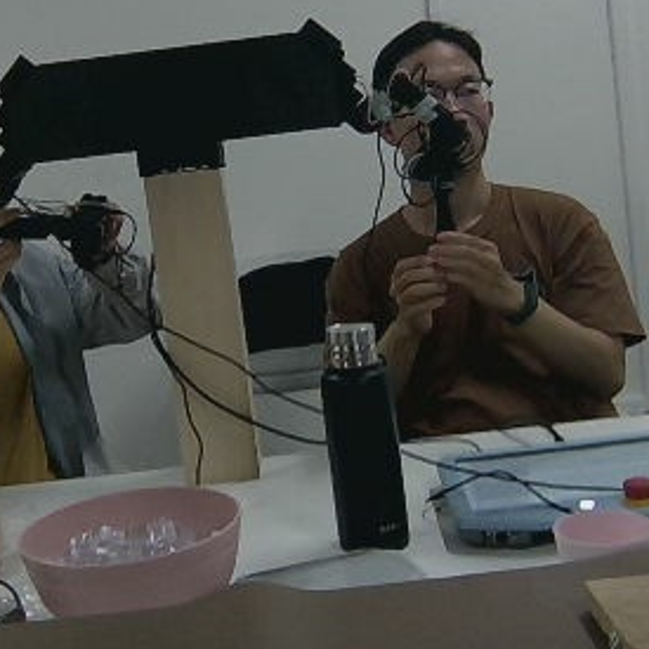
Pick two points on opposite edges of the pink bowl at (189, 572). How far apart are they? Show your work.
Physical size: about 17.6 cm
Edge pixels: (23, 563), (236, 537)
Size in the image = sqrt((236 - 23)^2 + (563 - 537)^2) = 215 px
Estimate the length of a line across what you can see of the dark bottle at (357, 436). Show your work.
Physical size: about 6.6 cm
Edge pixels: (329, 440), (397, 432)
Size in the image = sqrt((397 - 329)^2 + (440 - 432)^2) = 68 px
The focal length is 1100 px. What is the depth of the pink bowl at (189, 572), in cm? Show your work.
Depth = focal length * physical size / size in the image = 1100 * 17.6 / 215 = 90.0 cm
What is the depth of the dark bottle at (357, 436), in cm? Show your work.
Depth = focal length * physical size / size in the image = 1100 * 6.6 / 68 = 106.8 cm
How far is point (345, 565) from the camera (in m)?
0.954
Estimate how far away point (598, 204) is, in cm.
260.8
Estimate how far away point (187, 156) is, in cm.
132.5
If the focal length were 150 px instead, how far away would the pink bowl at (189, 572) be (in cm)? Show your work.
Depth = focal length * physical size / size in the image = 150 * 17.6 / 215 = 12.3 cm
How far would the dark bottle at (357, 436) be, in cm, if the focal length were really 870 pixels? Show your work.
Depth = focal length * physical size / size in the image = 870 * 6.6 / 68 = 84.4 cm
